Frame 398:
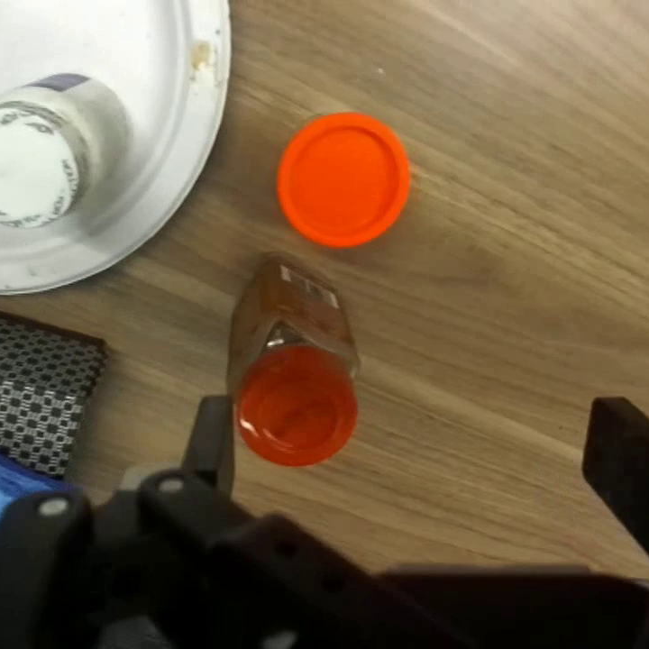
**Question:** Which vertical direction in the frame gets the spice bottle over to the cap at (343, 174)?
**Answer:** up

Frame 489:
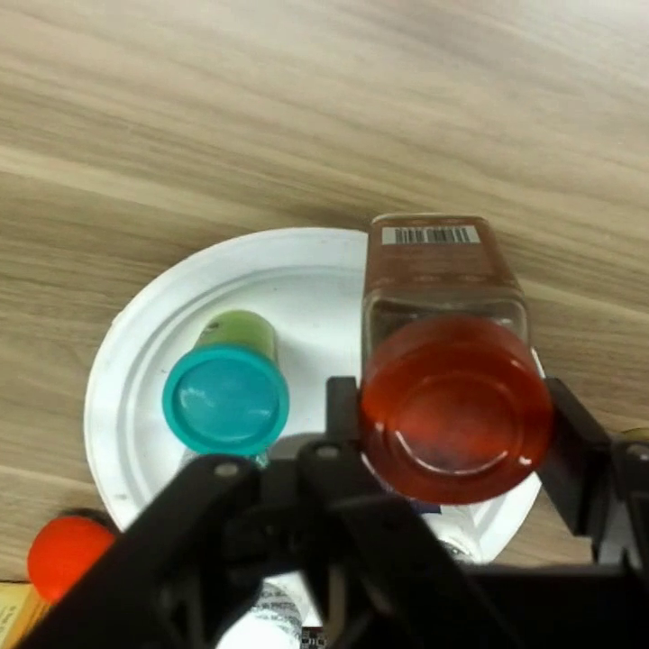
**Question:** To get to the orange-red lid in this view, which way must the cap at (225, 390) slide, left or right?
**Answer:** right

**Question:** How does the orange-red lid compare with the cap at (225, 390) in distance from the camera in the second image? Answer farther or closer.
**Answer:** closer

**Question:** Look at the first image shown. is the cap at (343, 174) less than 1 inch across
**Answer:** no

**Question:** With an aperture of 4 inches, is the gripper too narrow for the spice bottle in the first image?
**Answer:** no

